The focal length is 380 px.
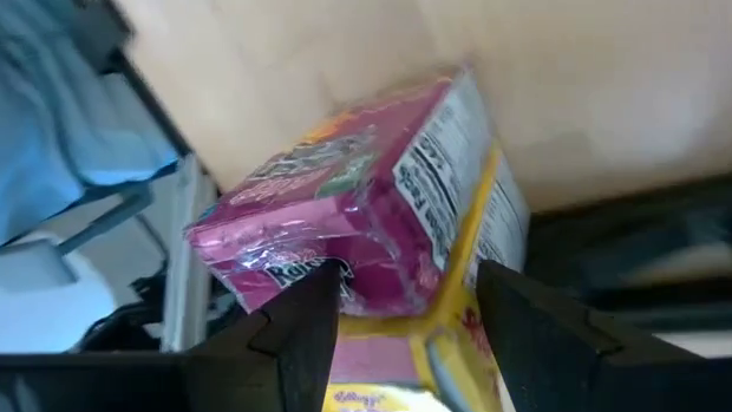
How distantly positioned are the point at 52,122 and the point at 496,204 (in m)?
0.819

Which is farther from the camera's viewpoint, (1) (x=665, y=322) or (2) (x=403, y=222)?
(1) (x=665, y=322)

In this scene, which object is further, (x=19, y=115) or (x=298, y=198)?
(x=19, y=115)

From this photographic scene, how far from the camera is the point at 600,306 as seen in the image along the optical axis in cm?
19.3

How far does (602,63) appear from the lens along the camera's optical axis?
15.1 cm

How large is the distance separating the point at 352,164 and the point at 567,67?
108 millimetres

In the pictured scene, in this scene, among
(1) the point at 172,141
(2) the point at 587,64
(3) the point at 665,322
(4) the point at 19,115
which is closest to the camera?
(2) the point at 587,64

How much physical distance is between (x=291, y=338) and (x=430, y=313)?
0.164 feet

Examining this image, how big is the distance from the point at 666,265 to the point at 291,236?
0.589ft

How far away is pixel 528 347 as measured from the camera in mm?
77

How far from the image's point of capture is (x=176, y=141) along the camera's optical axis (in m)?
0.279

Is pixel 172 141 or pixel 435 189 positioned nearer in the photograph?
pixel 435 189

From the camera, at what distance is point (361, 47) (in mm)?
189

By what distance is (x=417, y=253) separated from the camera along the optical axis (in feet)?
0.336

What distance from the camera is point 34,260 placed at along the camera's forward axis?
712mm

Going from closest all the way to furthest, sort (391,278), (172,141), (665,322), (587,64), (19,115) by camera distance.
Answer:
(391,278)
(587,64)
(665,322)
(172,141)
(19,115)

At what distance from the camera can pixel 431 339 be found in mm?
99

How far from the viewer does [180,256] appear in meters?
0.261

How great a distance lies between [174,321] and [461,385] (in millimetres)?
218

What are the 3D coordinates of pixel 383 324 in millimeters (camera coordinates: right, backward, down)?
(5, -105, 33)

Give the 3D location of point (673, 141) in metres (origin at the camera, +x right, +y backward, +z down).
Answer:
(0.127, -0.154, -0.027)

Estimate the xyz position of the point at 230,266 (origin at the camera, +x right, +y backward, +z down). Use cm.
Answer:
(-4.2, -11.8, 1.9)

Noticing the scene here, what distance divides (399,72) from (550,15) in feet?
0.226
